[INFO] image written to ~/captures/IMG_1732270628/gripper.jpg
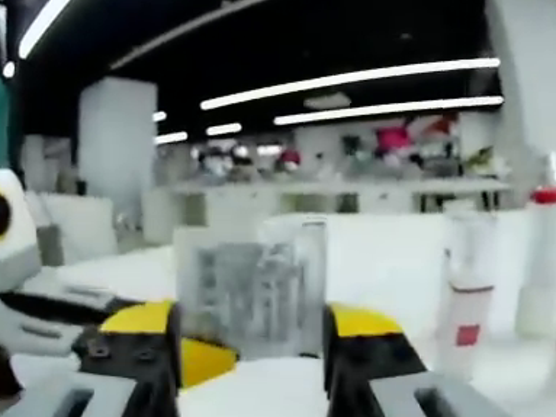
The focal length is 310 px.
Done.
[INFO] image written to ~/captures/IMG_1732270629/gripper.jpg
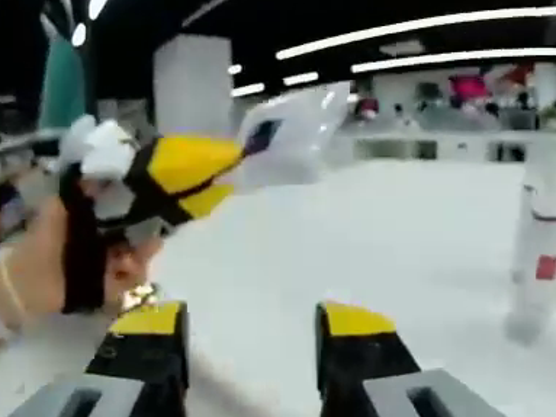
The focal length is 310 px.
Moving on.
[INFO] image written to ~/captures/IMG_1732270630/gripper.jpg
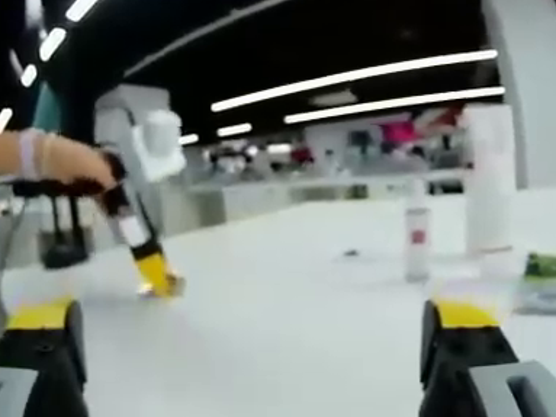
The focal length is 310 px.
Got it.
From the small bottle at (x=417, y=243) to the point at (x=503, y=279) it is 12 cm.
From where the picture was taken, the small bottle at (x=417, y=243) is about 32 cm away.
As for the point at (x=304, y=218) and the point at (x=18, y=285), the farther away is the point at (x=304, y=218).
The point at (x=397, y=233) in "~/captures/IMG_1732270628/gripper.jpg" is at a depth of 72 cm.
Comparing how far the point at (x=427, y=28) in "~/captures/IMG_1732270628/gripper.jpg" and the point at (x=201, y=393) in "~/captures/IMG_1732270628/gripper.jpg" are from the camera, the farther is the point at (x=427, y=28) in "~/captures/IMG_1732270628/gripper.jpg".
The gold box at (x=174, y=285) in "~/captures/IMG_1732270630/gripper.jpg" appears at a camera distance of 36 cm.
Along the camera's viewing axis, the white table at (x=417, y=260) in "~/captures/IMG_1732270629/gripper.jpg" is 29 cm out.
